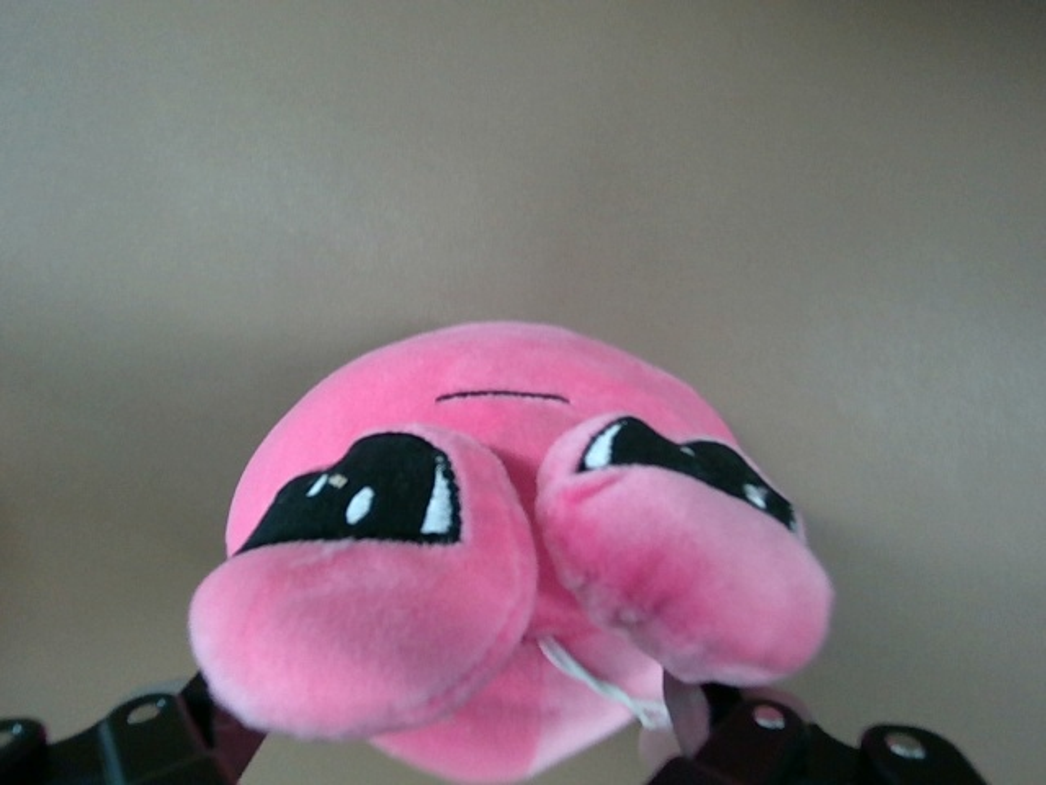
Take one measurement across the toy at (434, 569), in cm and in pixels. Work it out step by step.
Physical size: about 10.5 cm
Opposite edges: (200, 662), (740, 449)
Size in the image = sqrt((740 - 200)^2 + (662 - 449)^2) = 580 px
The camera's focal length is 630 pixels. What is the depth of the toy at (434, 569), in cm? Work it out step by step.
Depth = focal length * physical size / size in the image = 630 * 10.5 / 580 = 11.4 cm
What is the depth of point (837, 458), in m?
0.291
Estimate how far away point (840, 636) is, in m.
0.296
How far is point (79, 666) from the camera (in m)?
0.309
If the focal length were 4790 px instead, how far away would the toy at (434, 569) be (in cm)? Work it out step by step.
Depth = focal length * physical size / size in the image = 4790 * 10.5 / 580 = 86.7 cm
